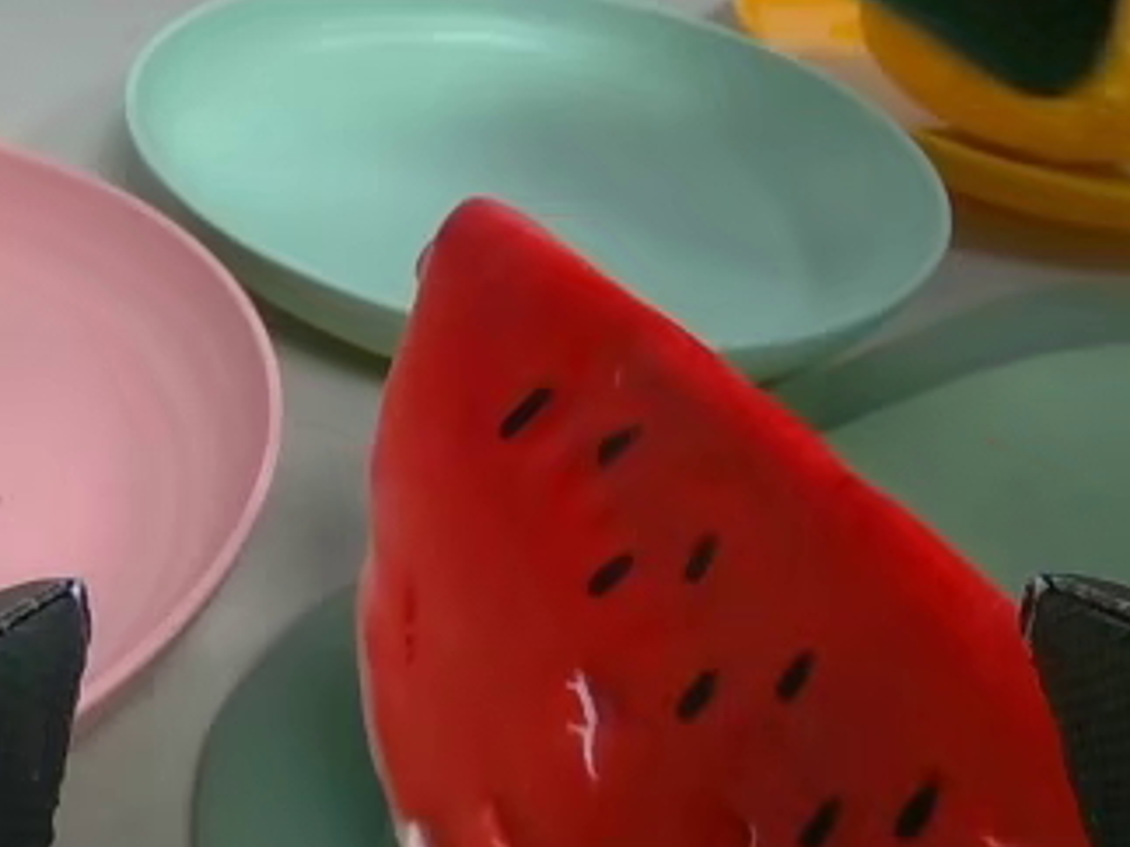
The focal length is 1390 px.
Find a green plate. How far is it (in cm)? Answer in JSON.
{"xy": [330, 113], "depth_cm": 35.0}
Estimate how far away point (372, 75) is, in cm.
36.9
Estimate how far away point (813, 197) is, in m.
0.346
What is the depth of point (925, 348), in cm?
30.7
